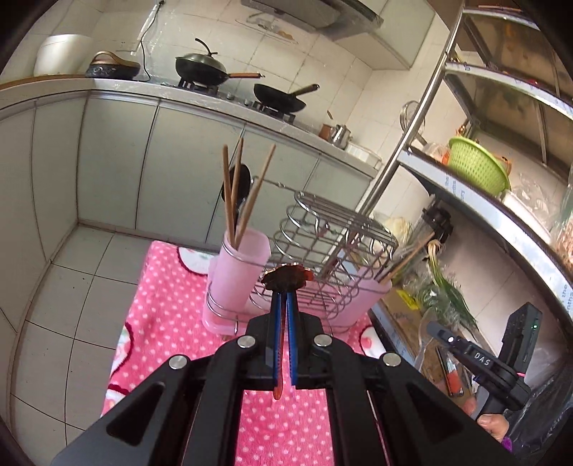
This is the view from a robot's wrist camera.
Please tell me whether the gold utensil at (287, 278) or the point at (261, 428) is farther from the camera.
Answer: the point at (261, 428)
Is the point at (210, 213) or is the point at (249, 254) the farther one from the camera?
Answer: the point at (210, 213)
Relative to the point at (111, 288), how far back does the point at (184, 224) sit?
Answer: ~33.1 cm
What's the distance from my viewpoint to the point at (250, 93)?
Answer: ~119.9 cm
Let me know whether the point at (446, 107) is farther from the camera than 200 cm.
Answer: nope
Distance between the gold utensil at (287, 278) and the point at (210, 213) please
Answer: ~102.4 cm
